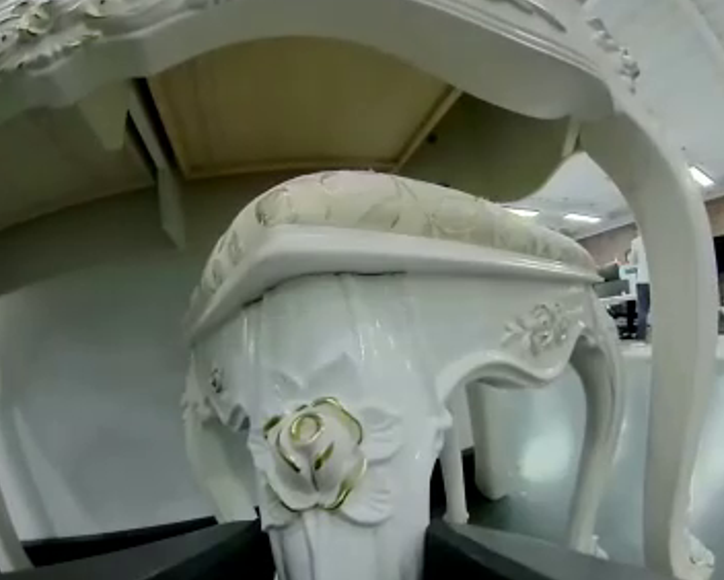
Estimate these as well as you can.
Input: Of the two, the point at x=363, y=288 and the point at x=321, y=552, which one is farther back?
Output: point at x=363, y=288
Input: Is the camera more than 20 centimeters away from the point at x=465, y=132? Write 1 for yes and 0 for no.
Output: 1
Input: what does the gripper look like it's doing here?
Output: It seems to be reaching for or gripping a leg of the white seat, maybe to move it in or out from under the table.
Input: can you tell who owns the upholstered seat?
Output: No, nothing in the photo shows who owns it.
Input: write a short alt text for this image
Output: Wide-angle view of an ornate white stool with a patterned cushion and a gold-trimmed rose carving, beneath a matching white table.
